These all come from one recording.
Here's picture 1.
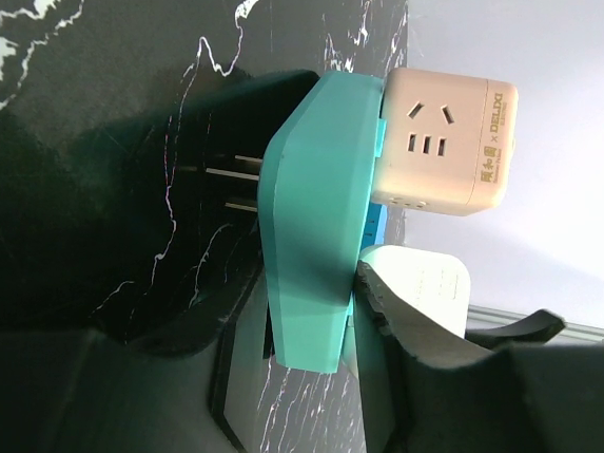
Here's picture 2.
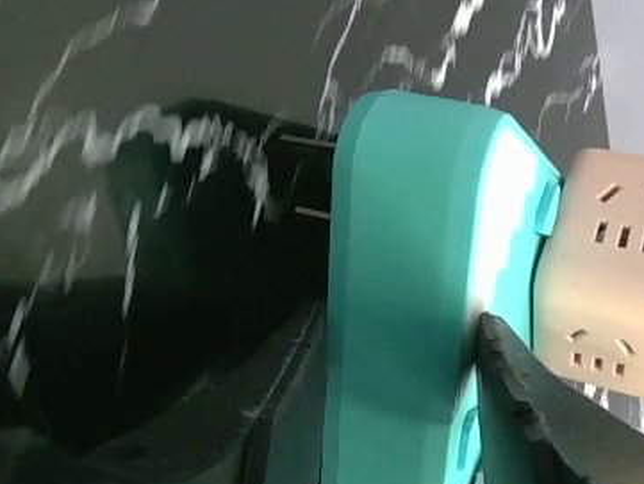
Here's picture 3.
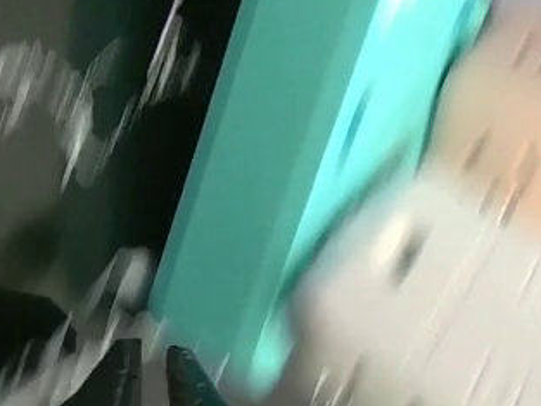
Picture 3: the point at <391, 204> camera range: 16.9 centimeters
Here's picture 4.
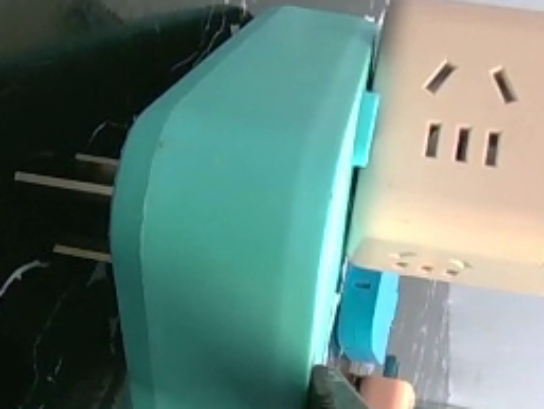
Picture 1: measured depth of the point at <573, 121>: 53.0 centimeters
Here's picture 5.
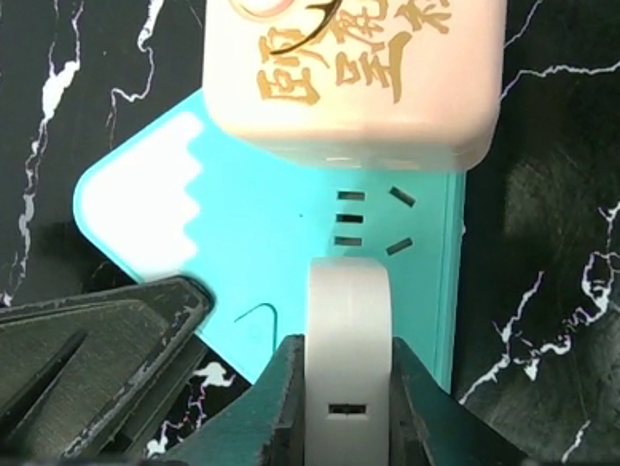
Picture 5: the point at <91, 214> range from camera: 19.2 centimeters
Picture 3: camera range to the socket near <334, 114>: 14.2 centimeters
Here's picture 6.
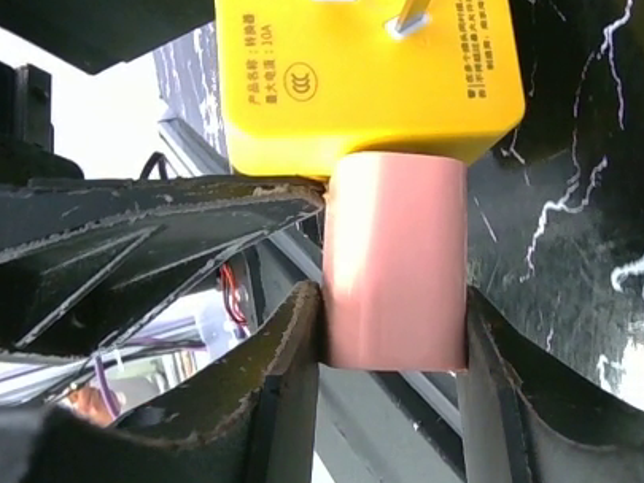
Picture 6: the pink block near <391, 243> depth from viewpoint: 11.8 centimeters
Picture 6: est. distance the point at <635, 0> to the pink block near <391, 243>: 6.7 centimeters
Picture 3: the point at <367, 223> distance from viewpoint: 16.4 centimeters
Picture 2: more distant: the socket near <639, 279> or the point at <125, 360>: The socket near <639, 279>
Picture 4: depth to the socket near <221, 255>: 11.3 centimeters
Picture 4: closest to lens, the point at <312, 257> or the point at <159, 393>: The point at <312, 257>
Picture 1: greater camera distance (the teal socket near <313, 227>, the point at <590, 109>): The point at <590, 109>
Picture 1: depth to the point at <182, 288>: 12.5 centimeters
